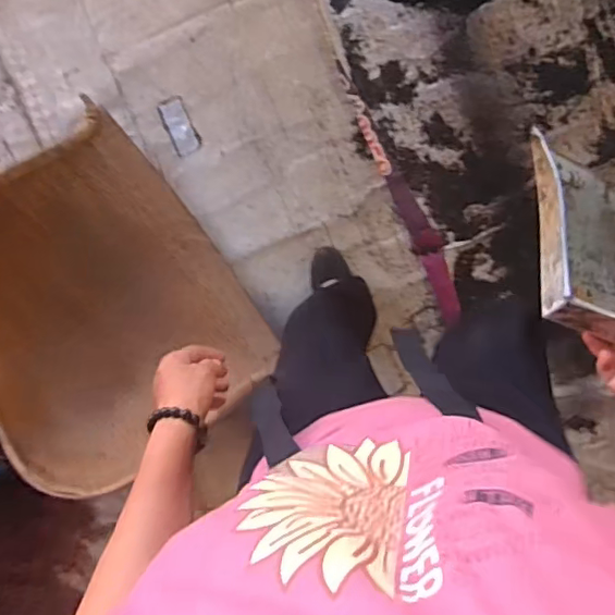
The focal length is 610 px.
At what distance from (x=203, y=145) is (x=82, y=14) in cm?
36.5

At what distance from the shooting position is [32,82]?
51.42 inches

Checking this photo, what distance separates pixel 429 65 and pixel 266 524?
1.13 meters

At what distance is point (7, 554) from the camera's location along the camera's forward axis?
1393 millimetres

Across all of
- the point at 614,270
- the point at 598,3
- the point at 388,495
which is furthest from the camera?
the point at 598,3

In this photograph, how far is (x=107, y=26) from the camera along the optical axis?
126.8 centimetres

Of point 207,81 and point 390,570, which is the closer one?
point 390,570

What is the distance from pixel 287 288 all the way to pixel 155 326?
0.29 metres

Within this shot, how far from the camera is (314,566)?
28.7 centimetres

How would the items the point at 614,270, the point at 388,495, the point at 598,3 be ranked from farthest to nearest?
1. the point at 598,3
2. the point at 614,270
3. the point at 388,495

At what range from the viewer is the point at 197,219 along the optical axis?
1304 millimetres

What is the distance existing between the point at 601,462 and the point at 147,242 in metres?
1.07

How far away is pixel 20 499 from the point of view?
1.40 meters

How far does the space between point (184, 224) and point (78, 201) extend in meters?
0.21

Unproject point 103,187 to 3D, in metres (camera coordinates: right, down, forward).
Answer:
(-0.417, -0.250, 1.275)

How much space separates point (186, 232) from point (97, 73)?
384mm

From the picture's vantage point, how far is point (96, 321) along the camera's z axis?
132.9 cm

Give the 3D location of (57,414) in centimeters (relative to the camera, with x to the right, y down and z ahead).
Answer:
(-51.4, 21.6, 132.2)

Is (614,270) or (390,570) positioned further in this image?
(614,270)

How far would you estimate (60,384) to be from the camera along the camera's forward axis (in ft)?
4.34

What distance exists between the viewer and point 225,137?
1.29m

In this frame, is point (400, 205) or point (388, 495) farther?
point (400, 205)

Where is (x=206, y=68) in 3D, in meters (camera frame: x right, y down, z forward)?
(-0.211, -0.505, 1.264)
